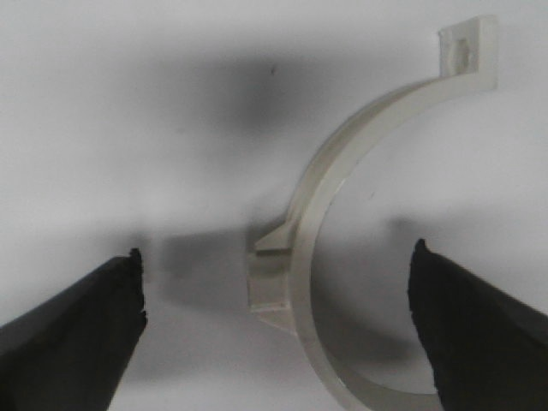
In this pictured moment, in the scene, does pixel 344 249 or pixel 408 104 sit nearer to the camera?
pixel 408 104

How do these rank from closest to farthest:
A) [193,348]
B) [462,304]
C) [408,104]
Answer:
[462,304], [408,104], [193,348]

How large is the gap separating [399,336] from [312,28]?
111 millimetres

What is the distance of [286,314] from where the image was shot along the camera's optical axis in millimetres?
129

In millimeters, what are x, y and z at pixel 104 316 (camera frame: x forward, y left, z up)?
(92, 37, -28)

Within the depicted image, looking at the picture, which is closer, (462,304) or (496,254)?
(462,304)

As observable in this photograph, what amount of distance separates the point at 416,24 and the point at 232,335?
0.390ft

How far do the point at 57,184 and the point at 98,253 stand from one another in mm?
24

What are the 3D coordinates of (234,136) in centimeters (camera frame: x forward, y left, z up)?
(13.3, 1.3, 1.6)

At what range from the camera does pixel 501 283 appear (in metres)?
0.155

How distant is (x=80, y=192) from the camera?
12.9 centimetres

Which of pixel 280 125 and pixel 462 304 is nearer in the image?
pixel 462 304

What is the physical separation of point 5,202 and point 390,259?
0.124 meters

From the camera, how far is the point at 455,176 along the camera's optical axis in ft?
0.481

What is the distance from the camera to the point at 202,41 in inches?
5.02

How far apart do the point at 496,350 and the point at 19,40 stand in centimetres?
14.1

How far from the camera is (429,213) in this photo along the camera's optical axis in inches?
5.79

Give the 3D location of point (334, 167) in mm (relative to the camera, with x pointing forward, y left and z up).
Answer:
(119, -17, 5)

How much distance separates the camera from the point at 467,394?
0.087 m

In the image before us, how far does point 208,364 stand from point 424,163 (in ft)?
0.328

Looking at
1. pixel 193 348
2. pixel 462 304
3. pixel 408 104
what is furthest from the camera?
pixel 193 348

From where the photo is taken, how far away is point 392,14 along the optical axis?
0.134 m

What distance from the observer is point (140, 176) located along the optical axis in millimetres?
131
